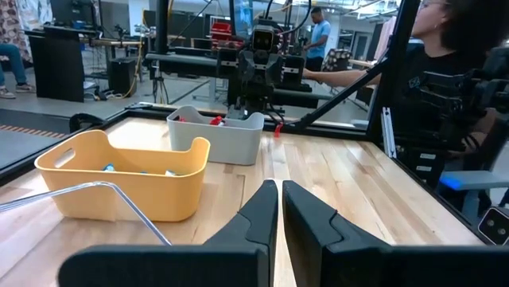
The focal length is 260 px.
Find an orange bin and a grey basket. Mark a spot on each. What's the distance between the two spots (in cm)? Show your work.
Orange bin: pixel (165, 195), depth ≈ 31.9 cm
Grey basket: pixel (234, 139), depth ≈ 50.5 cm
Difference across the image ≈ 10.2 cm
Depth difference = 50.5 − 31.9 = 18.6 cm
Distance = √(difference across the image² + depth difference²) = √(10.2² + 18.6²) = 21.2 cm
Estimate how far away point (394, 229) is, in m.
0.38
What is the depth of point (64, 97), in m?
3.59
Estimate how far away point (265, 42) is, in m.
0.56
